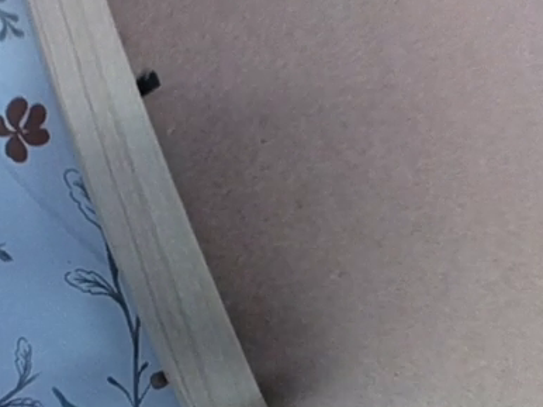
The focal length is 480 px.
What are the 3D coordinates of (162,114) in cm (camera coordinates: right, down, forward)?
(-2.7, -2.2, 11.6)

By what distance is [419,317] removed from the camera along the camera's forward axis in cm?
13.7

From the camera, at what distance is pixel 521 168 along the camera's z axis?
0.161 m

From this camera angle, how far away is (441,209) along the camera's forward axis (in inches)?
5.66

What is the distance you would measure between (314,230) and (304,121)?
3.0cm

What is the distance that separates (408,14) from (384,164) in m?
0.054

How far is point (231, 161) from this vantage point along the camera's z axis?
0.121 meters

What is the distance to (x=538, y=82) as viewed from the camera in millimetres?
171

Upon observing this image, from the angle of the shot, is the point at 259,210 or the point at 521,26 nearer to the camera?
the point at 259,210

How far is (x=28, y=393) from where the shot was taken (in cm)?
11.0

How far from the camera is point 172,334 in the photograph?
9.8cm

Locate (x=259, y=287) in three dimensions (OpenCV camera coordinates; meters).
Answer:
(-0.003, 0.021, 0.119)

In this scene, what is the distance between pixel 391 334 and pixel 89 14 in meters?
0.117

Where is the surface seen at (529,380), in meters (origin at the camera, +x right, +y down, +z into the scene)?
(0.098, 0.065, 0.154)

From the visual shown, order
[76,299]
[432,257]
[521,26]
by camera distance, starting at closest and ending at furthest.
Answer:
[76,299] < [432,257] < [521,26]

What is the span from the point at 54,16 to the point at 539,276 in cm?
17.7

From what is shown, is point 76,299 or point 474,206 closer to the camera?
point 76,299

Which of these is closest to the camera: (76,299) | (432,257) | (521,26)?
(76,299)

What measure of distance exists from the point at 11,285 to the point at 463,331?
5.33 inches

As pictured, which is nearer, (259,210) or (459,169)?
(259,210)

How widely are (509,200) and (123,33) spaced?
136 mm

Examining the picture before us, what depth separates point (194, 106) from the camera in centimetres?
11.9

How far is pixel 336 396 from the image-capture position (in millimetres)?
124
